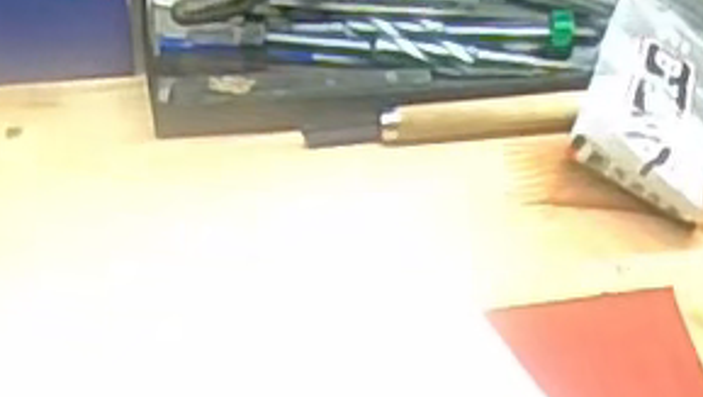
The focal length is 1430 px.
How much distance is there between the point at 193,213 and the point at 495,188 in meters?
0.09

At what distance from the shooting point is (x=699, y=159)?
0.45m

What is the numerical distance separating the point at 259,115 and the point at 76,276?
0.273 feet

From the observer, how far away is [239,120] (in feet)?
1.53

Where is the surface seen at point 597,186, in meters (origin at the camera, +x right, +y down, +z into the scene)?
(0.077, -0.004, 0.448)

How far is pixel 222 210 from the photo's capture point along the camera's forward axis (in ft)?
1.46

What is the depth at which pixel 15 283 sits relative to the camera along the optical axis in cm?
41.7

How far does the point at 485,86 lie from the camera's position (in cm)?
47.1

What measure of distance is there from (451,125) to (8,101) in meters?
0.15

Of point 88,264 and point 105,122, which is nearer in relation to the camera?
point 88,264

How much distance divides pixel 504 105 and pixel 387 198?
0.06m

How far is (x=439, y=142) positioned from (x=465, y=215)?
3.4 cm

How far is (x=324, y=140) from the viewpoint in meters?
0.46

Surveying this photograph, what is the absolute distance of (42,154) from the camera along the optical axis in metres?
0.46

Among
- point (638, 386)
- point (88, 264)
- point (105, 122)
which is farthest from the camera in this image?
point (105, 122)

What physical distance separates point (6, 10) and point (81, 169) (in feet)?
0.19

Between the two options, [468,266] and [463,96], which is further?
[463,96]

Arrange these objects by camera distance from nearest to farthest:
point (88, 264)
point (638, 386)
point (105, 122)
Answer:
point (638, 386)
point (88, 264)
point (105, 122)

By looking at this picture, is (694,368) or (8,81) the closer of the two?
(694,368)

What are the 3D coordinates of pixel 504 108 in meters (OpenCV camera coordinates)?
(0.050, -0.029, 0.466)

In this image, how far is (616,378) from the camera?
38.7 centimetres

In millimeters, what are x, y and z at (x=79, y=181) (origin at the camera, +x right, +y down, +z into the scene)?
(-86, -5, 453)

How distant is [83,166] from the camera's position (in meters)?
0.46
